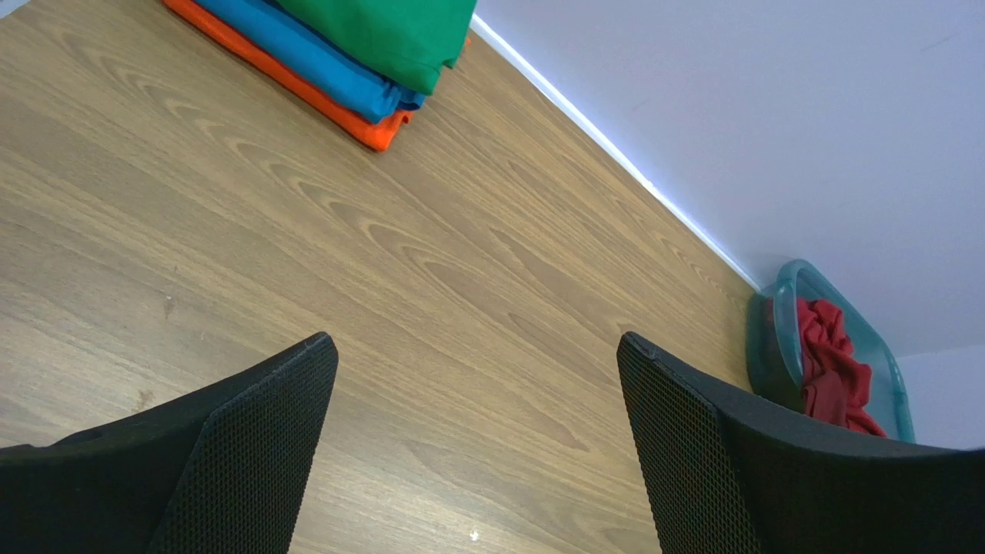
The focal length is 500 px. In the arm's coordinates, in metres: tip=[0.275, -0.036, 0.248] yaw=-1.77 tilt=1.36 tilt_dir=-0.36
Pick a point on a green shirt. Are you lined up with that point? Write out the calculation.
Green shirt: at (402, 35)
Spot straight below the gripper: (266, 437)
Offset right in the picture ≈ 0.018 m
Offset up in the picture ≈ 0.278 m
Picture right, in the arm's axes = (cos(yaw), sin(yaw)) = (cos(-1.77), sin(-1.77)) = (-0.198, -0.980)
Picture up, in the arm's axes = (-sin(yaw), cos(yaw)) = (0.980, -0.198)
Move = offset right × picture right + offset up × picture up = 0.018 × (-0.198, -0.980) + 0.278 × (0.980, -0.198) = (0.269, -0.073) m
Target = tip + move = (0.275, -0.036) + (0.269, -0.073) = (0.544, -0.109) m
Length of the move = √(0.269² + (-0.073)²) = 0.279 m
Lined up (within 0.02 m)? 0.279 ≥ 0.02, so no
